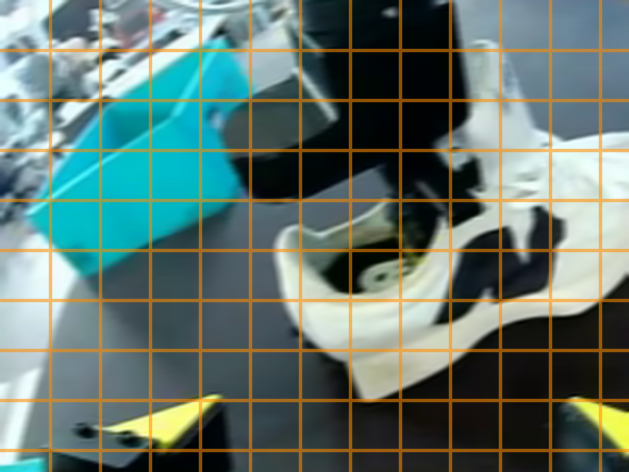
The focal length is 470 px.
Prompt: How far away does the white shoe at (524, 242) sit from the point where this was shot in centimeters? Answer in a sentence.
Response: I'd say 25.0 cm.

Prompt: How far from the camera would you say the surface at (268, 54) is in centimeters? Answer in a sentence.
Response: It's about 108.7 cm away.

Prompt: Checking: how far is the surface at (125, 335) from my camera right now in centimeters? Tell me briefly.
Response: Somewhere near 51.2 cm.

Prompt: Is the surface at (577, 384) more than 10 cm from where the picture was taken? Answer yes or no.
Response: Yes.

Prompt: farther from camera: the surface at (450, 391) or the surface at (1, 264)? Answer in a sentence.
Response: My answer is the surface at (1, 264).

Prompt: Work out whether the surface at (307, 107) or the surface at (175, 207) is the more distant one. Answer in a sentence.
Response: My answer is the surface at (175, 207).

